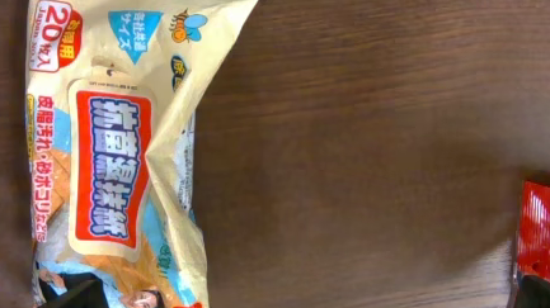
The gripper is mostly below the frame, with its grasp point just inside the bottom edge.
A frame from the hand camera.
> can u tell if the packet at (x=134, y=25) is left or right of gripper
left
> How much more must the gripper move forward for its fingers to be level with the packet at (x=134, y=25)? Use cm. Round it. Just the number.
14
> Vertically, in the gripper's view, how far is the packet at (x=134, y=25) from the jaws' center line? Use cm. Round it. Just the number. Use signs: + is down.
-4
